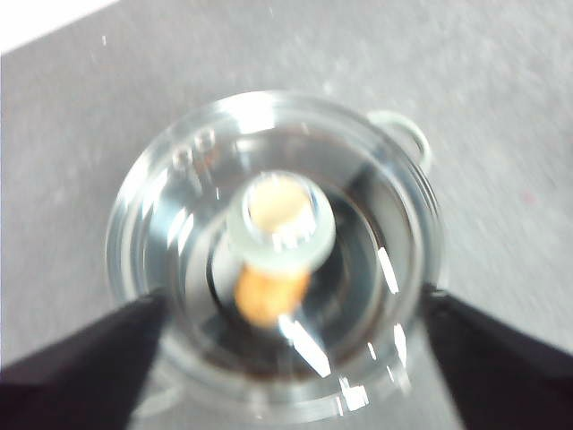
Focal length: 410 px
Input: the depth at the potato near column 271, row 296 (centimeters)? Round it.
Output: 30
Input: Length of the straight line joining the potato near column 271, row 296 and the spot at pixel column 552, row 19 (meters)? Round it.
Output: 0.57
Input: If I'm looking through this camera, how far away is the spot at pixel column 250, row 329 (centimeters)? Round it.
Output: 35
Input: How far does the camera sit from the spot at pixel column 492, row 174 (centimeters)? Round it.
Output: 48
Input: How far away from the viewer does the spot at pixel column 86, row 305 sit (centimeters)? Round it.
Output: 42
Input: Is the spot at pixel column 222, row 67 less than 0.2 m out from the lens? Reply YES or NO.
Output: NO.
